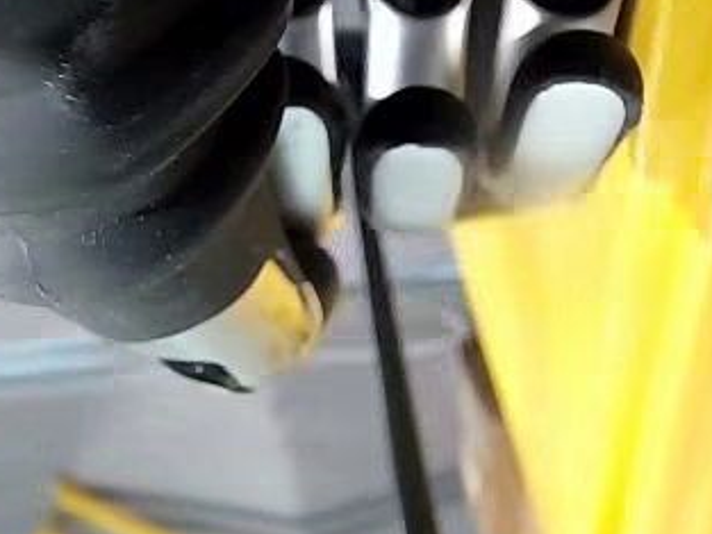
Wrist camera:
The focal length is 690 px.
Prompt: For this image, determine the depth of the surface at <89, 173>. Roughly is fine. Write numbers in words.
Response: six centimetres

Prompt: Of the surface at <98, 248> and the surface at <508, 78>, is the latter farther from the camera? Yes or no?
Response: yes

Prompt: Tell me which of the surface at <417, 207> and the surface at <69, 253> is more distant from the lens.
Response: the surface at <417, 207>

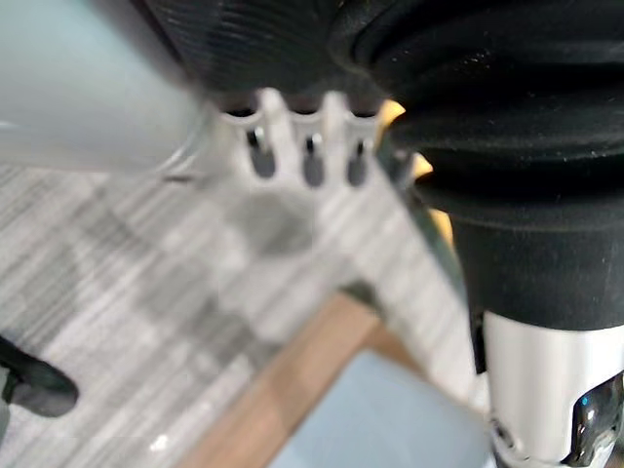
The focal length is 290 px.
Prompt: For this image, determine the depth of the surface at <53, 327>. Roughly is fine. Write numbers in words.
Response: forty-eight centimetres

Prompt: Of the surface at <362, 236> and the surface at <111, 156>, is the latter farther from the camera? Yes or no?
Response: no

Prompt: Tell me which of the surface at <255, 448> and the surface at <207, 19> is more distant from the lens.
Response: the surface at <255, 448>

